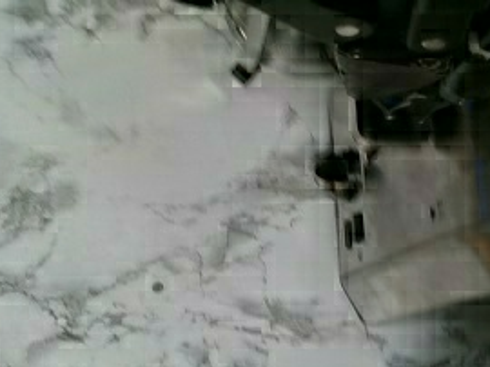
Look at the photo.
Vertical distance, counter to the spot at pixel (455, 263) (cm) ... 14
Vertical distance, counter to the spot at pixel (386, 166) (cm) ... 10
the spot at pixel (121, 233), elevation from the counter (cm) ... 0
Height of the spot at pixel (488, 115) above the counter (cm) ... 17
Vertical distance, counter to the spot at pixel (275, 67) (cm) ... 0
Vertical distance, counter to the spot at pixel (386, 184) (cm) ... 10
